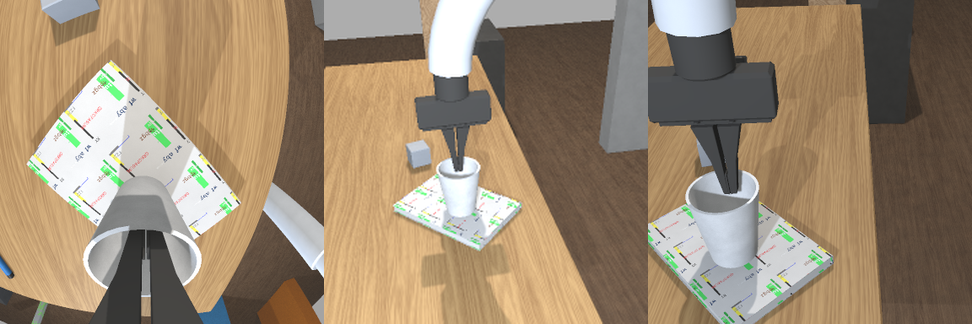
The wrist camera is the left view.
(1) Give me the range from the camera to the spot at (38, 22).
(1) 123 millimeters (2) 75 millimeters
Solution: 1
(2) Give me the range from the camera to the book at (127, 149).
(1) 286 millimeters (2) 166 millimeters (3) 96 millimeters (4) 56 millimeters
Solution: 2
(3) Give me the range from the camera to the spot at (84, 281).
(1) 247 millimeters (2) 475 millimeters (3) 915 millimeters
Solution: 1
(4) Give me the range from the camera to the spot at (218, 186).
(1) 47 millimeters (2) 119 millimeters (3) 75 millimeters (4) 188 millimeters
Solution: 4
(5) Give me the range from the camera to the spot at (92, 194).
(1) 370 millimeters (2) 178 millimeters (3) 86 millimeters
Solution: 2
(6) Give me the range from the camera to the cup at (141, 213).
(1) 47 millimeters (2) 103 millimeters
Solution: 2
